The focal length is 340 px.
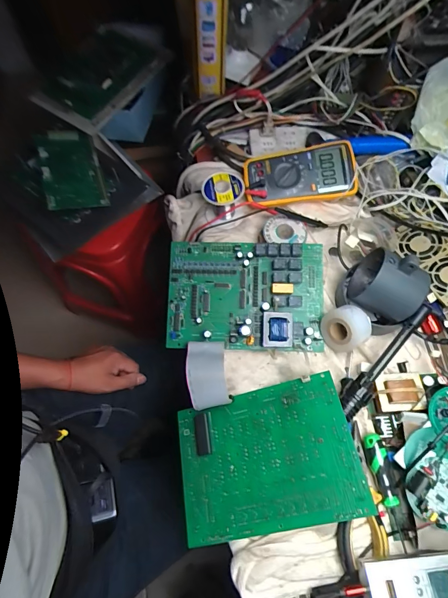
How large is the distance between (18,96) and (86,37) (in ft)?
0.731

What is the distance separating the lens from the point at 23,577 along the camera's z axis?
0.309 meters

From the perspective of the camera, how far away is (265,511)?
1.296ft

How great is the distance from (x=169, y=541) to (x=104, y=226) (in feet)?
1.956

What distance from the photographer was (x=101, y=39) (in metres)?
0.799

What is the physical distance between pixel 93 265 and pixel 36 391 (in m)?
0.364

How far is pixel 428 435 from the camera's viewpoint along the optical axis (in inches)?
16.20

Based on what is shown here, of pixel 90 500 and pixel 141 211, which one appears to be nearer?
pixel 90 500

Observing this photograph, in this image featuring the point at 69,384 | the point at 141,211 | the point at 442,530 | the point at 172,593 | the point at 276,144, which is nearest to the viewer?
the point at 442,530

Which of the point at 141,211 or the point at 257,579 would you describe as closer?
the point at 257,579

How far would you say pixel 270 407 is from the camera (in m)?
0.448

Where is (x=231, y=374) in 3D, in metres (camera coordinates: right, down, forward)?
(0.011, 0.105, 0.481)

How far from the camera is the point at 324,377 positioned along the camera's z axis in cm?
44.2

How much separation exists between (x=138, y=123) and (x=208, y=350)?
0.618 m

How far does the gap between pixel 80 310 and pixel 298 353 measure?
0.838 metres

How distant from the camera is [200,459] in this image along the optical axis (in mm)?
447

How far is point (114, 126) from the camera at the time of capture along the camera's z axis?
31.58 inches

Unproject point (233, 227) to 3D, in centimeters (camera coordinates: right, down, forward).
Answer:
(1.5, -11.6, 56.2)

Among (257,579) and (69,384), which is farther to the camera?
(69,384)

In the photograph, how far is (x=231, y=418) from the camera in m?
0.458

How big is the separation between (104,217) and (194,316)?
1.245ft

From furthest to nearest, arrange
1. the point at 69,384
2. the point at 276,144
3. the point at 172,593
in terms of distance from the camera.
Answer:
the point at 172,593 > the point at 276,144 > the point at 69,384

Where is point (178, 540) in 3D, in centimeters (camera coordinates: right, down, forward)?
(-6.8, 36.1, 51.7)
